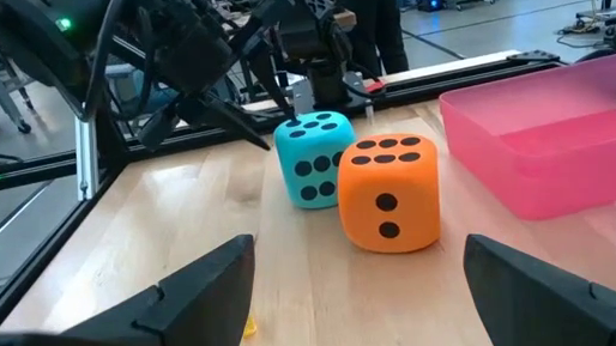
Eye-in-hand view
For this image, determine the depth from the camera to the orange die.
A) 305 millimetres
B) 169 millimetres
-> A
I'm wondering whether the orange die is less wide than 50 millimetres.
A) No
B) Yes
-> A
